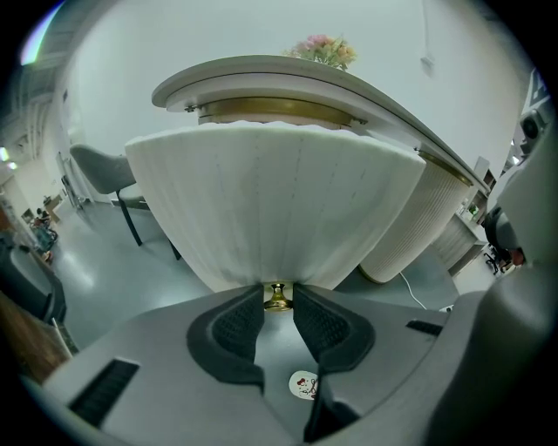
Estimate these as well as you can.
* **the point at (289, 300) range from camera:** 101 millimetres.
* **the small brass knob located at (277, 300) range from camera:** 99 millimetres.
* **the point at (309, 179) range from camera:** 62 millimetres.
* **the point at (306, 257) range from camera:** 92 millimetres.
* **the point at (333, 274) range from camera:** 104 millimetres.
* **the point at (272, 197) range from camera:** 68 millimetres.
